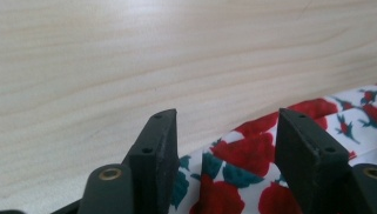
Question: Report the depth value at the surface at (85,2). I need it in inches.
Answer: Roughly 7.0 inches from the viewpoint.

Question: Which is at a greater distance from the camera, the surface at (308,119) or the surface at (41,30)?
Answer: Farther: the surface at (41,30)

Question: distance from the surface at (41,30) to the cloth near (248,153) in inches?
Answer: That's roughly 5.6 inches.

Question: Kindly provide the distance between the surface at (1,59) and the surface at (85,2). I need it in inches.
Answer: Somewhere around 2.5 inches.

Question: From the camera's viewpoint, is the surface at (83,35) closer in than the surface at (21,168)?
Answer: no

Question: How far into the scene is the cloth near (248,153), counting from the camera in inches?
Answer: 4.1 inches from the camera.

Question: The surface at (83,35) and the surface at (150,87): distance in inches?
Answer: ~2.2 inches

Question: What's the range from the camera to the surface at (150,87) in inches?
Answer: About 6.1 inches from the camera.

